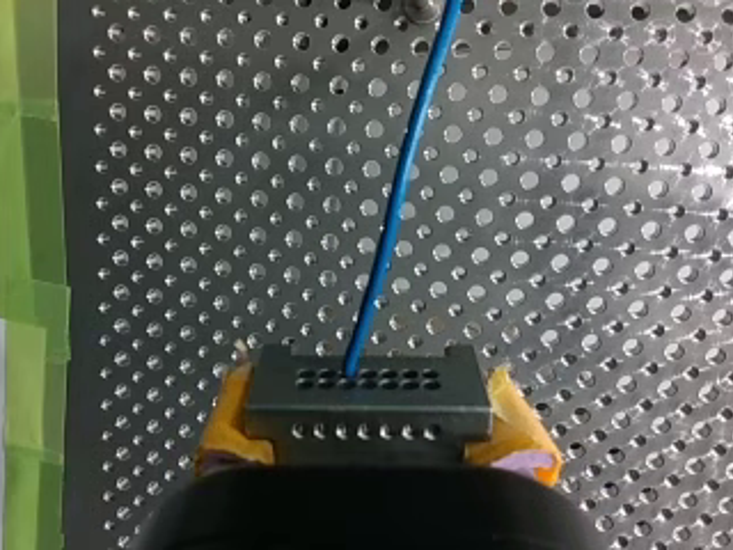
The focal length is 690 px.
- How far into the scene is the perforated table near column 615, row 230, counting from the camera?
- Approximately 34.5 centimetres.
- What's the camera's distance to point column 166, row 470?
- 41.3 centimetres or so.
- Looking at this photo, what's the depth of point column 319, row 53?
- 35.1 centimetres.
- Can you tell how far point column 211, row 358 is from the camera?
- 39.4 centimetres or so.
